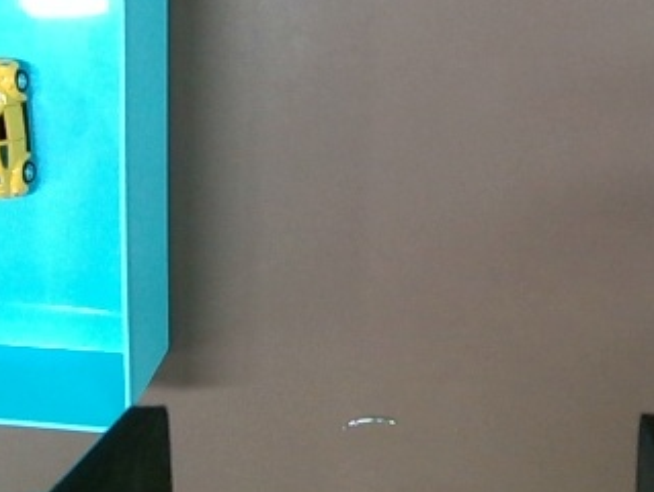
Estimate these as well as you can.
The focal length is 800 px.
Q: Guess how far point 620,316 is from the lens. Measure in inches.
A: Depth: 24.1in.
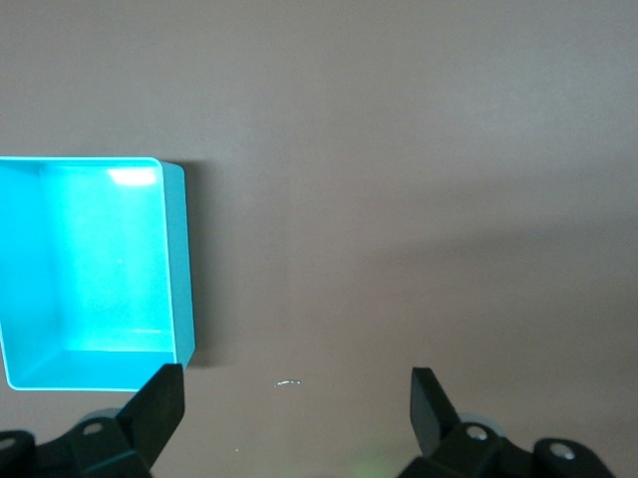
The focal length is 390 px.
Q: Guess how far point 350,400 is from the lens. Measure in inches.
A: Depth: 25.5in.
